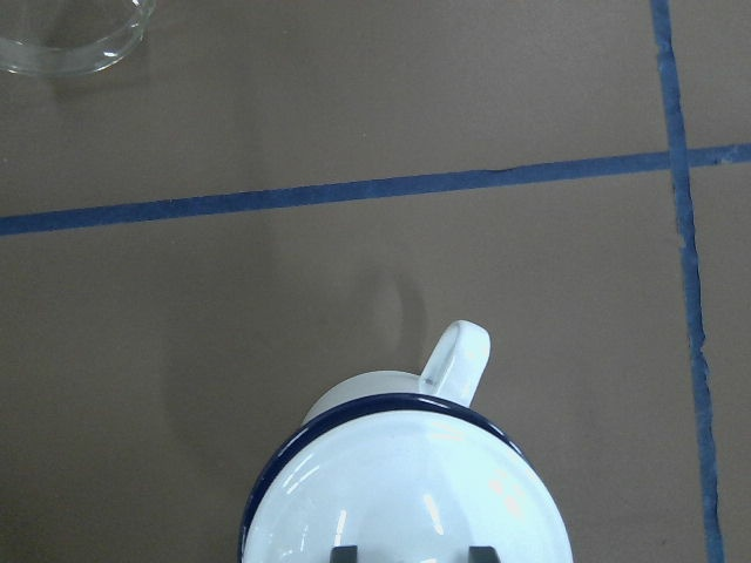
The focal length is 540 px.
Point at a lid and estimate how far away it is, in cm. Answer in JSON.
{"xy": [400, 475], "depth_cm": 15.9}
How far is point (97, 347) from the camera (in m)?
0.28
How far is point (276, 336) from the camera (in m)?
0.28
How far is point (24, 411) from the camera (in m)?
0.28
